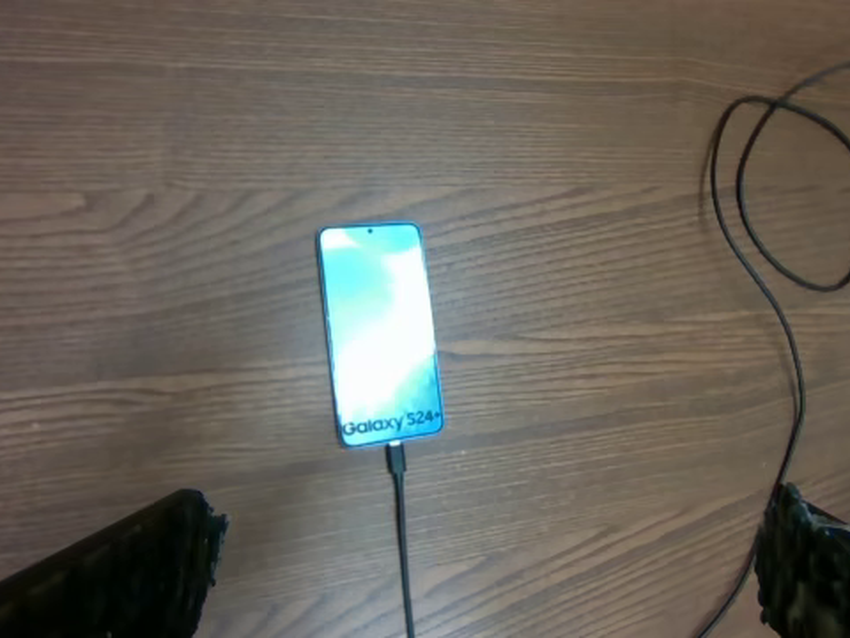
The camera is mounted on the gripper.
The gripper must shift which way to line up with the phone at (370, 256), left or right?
Should be left.
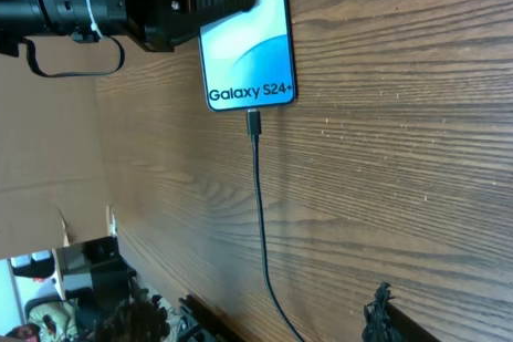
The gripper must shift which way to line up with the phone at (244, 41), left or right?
Should be left.
